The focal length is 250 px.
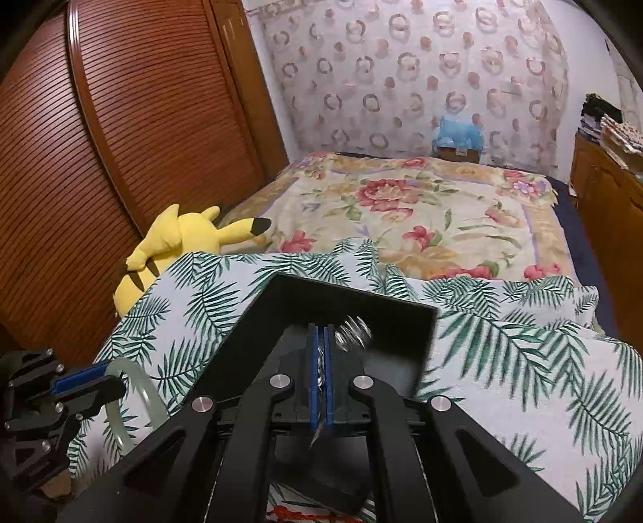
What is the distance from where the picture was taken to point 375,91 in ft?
4.687

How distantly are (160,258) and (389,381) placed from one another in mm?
649

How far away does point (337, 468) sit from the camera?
127 millimetres

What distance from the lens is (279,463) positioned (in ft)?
0.438

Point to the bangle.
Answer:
(148, 394)

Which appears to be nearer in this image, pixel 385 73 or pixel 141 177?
pixel 141 177

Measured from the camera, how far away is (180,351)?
230mm

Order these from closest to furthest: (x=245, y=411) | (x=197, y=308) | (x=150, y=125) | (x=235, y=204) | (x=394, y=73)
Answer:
(x=245, y=411) → (x=197, y=308) → (x=150, y=125) → (x=235, y=204) → (x=394, y=73)

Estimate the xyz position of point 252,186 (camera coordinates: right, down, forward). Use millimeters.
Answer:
(-355, -442, 1208)

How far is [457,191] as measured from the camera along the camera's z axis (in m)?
0.836

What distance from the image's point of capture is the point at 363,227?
781 millimetres

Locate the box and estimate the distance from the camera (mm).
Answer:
[289, 293], 194 mm

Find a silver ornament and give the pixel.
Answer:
(354, 329)

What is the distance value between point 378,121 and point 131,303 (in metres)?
1.890

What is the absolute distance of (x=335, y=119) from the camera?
5.681 feet

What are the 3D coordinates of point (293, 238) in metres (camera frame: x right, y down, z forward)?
(-0.086, -0.108, 0.806)

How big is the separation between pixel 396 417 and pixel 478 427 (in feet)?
0.087

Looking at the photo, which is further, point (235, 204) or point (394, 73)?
point (394, 73)

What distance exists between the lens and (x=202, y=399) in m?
0.068

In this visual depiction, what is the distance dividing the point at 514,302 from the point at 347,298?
48.1cm
